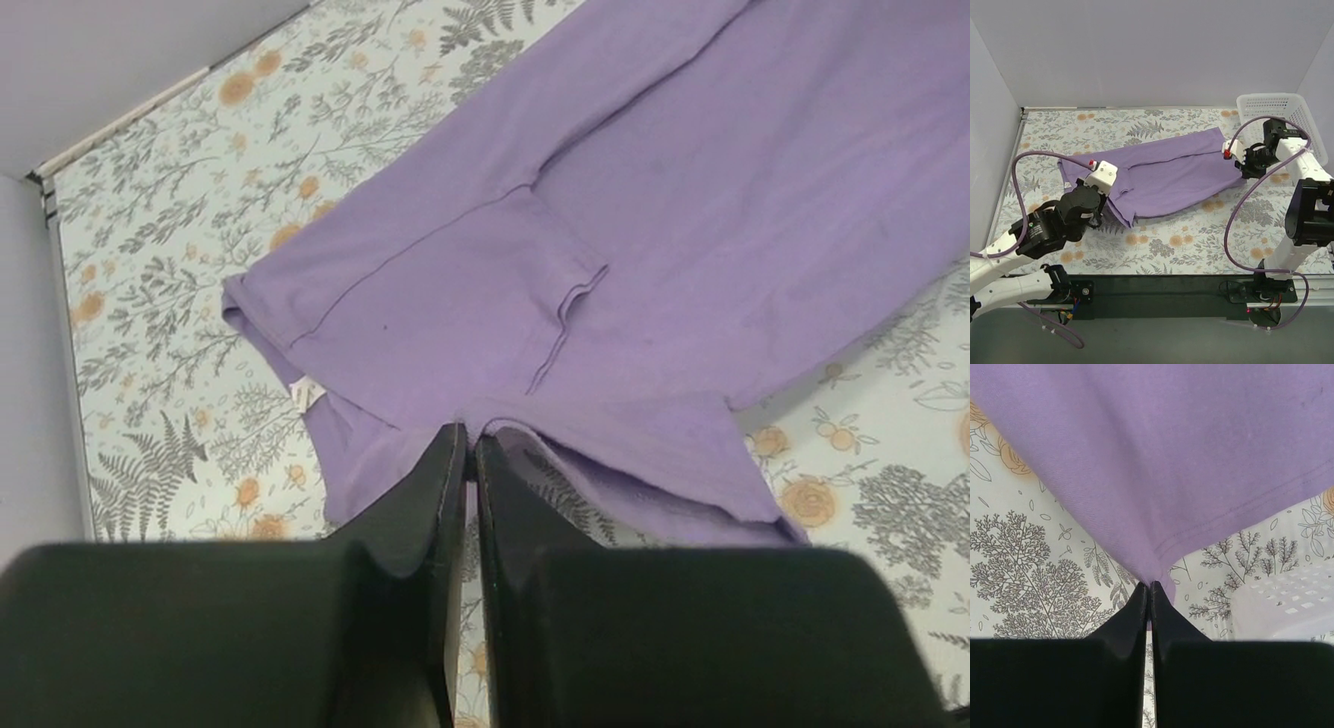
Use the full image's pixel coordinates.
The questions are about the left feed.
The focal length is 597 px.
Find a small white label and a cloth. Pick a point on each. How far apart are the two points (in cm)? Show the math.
Small white label: pixel (303, 397), depth ~ 45.6 cm
Cloth: pixel (638, 256), depth ~ 41.0 cm
Difference in the image plane ~ 26.4 cm
Depth difference = 45.6 - 41.0 = 4.6 cm
Distance = sqrt(difference in the image plane**2 + depth difference**2) = sqrt(26.4**2 + 4.6**2) = 26.8 cm
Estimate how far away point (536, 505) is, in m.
0.09
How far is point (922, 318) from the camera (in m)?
0.35
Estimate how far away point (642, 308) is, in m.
0.40
